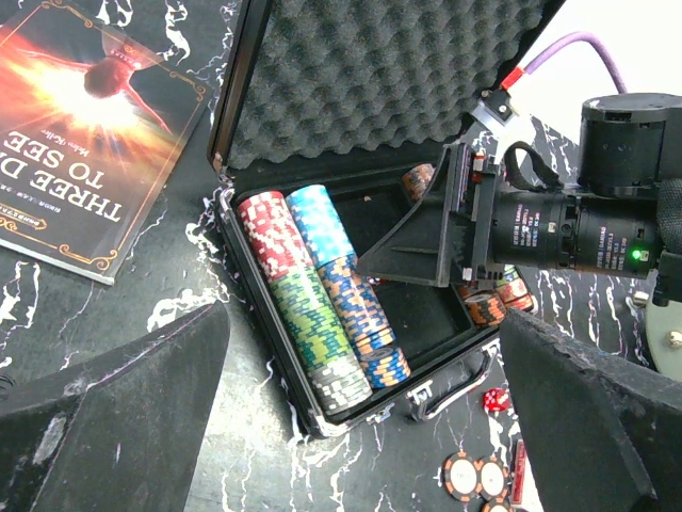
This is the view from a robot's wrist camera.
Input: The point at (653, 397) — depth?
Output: 7.1 cm
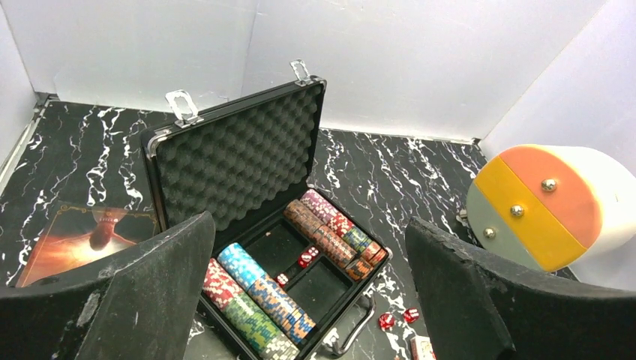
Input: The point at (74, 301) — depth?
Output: 6.3 cm
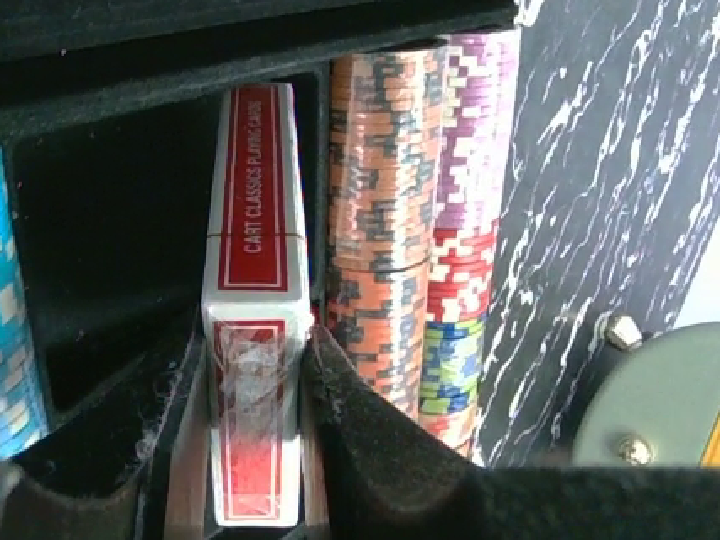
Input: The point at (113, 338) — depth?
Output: 19.7 cm
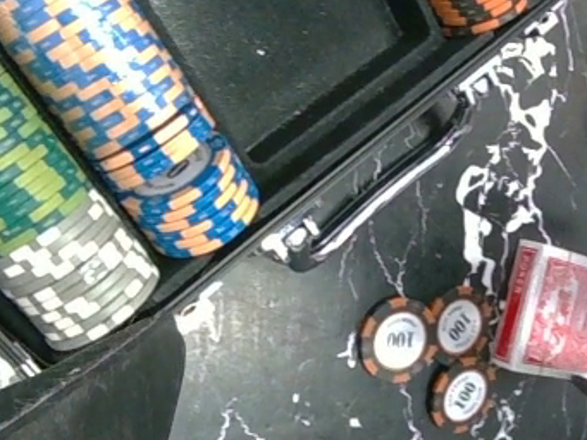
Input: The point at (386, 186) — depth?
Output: 31.7 cm
